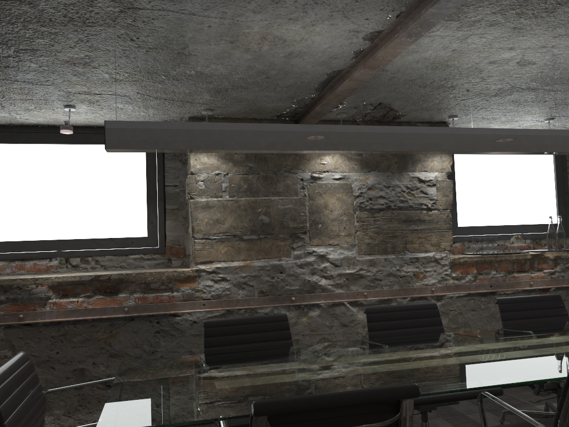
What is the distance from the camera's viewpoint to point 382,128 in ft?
7.14

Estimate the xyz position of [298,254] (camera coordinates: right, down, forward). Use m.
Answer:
(0.10, 0.30, 3.63)

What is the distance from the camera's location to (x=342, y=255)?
12.1ft

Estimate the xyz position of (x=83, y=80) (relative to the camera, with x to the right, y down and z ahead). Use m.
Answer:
(-1.09, -0.72, 2.67)

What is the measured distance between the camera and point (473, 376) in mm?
1878

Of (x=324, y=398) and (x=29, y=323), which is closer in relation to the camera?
(x=324, y=398)

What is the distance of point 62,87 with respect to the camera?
9.05 ft

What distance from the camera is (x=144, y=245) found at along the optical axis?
3732 mm

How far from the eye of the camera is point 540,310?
123 inches

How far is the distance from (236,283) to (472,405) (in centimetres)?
193

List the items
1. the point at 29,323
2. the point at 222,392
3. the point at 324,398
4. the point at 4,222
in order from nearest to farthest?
the point at 324,398, the point at 222,392, the point at 29,323, the point at 4,222

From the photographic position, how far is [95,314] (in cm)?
325

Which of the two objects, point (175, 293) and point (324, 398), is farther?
point (175, 293)

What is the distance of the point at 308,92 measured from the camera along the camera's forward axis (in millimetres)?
3035

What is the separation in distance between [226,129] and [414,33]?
85cm

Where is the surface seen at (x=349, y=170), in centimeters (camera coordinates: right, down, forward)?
(50, -33, 376)

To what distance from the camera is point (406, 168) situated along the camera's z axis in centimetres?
387

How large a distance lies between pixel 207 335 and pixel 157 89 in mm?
1430

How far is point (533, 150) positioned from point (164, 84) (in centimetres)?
196

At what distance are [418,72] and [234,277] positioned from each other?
71.9 inches

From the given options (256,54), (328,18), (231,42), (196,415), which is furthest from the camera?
(256,54)

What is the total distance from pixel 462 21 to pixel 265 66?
976 mm

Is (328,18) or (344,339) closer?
(328,18)
